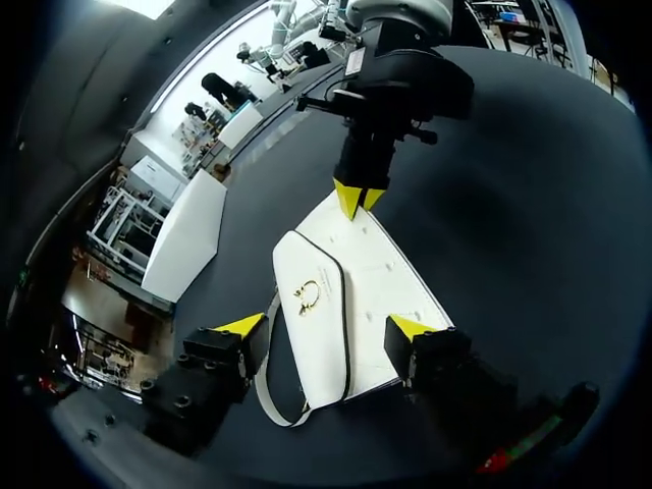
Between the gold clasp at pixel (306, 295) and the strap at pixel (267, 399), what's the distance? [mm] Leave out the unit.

166

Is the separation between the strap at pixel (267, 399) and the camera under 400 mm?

yep

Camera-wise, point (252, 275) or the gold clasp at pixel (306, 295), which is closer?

gold clasp at pixel (306, 295)

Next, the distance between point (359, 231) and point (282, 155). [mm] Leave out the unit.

501

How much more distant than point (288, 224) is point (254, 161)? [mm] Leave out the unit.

390

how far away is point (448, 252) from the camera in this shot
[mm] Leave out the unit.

194

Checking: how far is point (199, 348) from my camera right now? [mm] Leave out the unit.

66

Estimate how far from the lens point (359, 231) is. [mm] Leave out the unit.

204

